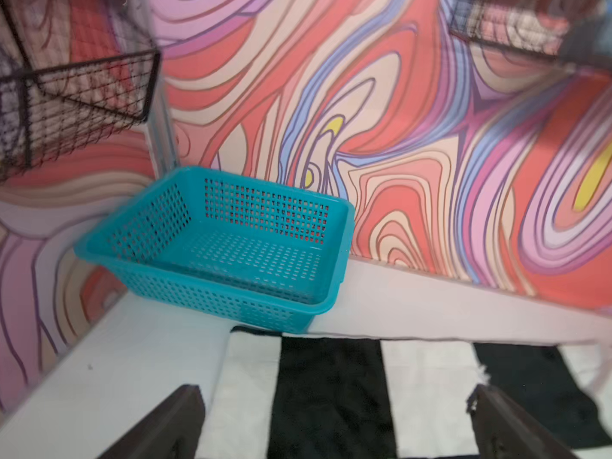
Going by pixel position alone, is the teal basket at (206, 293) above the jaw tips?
Yes.
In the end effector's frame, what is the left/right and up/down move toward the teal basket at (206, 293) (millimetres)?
167 mm left and 145 mm down.
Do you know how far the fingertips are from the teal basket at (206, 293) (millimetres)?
Approx. 333 mm.
